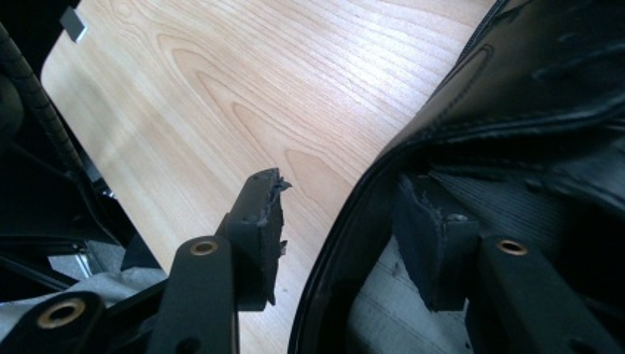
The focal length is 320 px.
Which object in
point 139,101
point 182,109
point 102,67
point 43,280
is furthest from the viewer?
point 43,280

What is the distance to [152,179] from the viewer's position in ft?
0.836

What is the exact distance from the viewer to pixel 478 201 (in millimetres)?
148

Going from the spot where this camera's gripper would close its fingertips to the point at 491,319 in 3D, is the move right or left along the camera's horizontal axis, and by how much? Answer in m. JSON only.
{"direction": "right", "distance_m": 0.027}

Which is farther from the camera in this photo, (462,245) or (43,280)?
(43,280)

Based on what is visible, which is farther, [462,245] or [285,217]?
[285,217]

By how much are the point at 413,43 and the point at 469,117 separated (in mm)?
134

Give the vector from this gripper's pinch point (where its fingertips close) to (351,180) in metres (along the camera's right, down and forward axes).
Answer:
(0.014, -0.004, 0.074)

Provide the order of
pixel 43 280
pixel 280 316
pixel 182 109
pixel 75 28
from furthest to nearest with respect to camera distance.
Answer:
pixel 43 280 > pixel 75 28 > pixel 182 109 > pixel 280 316

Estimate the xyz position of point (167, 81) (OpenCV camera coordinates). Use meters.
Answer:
(-0.120, -0.079, 0.266)

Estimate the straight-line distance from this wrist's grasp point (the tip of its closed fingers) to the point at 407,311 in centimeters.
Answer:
8.7

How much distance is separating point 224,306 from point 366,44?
0.182m

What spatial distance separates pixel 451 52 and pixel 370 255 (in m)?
0.118

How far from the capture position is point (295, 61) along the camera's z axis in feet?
0.709

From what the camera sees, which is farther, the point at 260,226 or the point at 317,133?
the point at 317,133

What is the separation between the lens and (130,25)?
0.985 feet

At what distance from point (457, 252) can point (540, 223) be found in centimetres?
8.6

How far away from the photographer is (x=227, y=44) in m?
0.245

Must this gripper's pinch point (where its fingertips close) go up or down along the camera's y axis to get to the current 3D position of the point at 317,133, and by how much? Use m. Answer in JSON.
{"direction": "up", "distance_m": 0.033}

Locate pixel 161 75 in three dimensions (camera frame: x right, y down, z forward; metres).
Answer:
(-0.127, -0.085, 0.270)

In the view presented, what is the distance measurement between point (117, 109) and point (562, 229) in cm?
33.0

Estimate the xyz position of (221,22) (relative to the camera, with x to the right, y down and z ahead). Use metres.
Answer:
(-0.071, -0.121, 0.251)

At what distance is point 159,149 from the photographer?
0.842 feet

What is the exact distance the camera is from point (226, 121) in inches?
9.16

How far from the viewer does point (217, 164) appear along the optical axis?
230mm

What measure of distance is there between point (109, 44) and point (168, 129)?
0.133 m

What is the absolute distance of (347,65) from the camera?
0.655 feet
